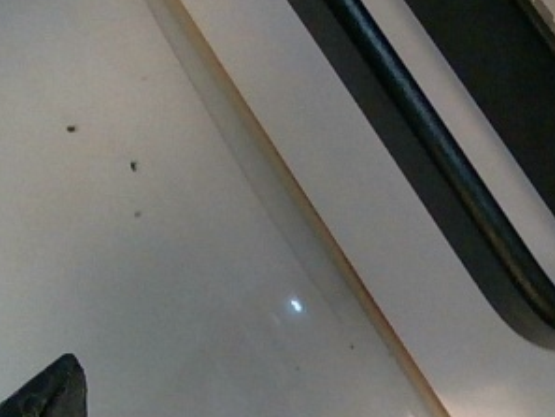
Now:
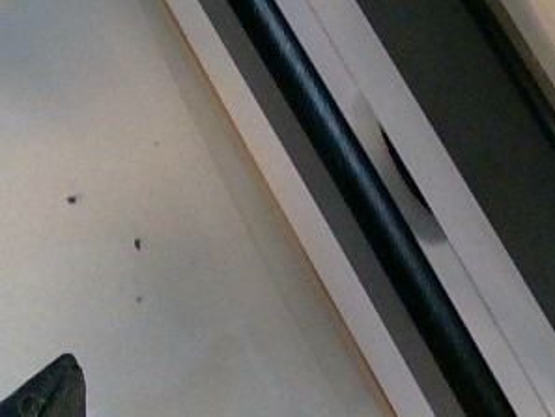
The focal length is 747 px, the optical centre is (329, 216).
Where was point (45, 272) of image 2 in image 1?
[51, 193]
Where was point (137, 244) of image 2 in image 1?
[132, 166]
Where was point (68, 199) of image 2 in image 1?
[67, 128]
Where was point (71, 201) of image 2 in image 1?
[71, 130]
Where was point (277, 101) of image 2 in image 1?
out of view
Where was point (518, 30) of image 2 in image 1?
out of view
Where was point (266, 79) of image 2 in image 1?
out of view
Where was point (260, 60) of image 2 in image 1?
out of view
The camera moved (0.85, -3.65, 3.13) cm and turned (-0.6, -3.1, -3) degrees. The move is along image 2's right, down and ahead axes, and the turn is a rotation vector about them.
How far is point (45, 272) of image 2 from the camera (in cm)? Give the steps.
Match in image 1: (51, 193)
Lens distortion: small
Without the rotation = (51, 193) rotated by (0.6, 3.1, 3) degrees = (98, 172)
Shift in y = 172 - 272 = -100 px
Pixels from centre = 172 - 216 = -44 px
Depth = (focal length * move down - pixels from centre * move ahead) / shift = (747 * (-3.65) - (-44) * 3.13) / (-100) = (-2726.55 - (-137.72)) / (-100) = -2588.83 / (-100) = 25.9 cm
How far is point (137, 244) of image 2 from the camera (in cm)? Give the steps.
Match in image 1: (132, 166)
Lens distortion: small
Without the rotation = (132, 166) rotated by (0.6, 3.1, 3) degrees = (178, 150)
Shift in y = 150 - 244 = -94 px
Pixels from centre = 150 - 216 = -66 px
Depth = (focal length * move down - pixels from centre * move ahead) / shift = (747 * (-3.65) - (-66) * 3.13) / (-94) = (-2726.55 - (-206.58)) / (-94) = -2519.97 / (-94) = 26.8 cm
